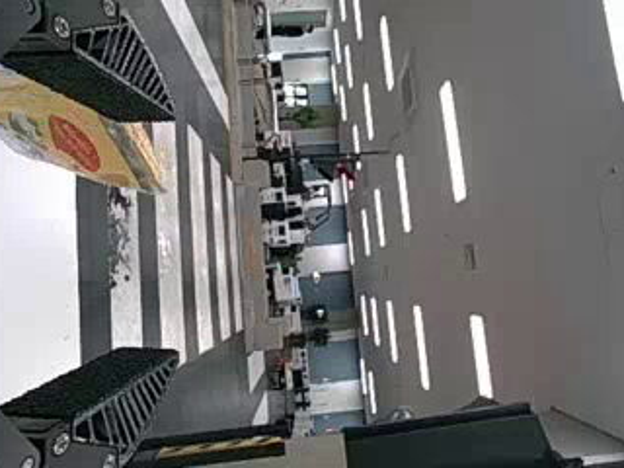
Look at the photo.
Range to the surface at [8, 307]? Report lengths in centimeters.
50.4cm
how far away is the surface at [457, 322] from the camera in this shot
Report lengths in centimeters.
473.1cm
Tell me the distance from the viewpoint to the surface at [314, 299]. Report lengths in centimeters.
1272.9cm
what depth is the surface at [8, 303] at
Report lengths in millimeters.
504mm
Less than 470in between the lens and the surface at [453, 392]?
Yes
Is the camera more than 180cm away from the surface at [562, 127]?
Yes
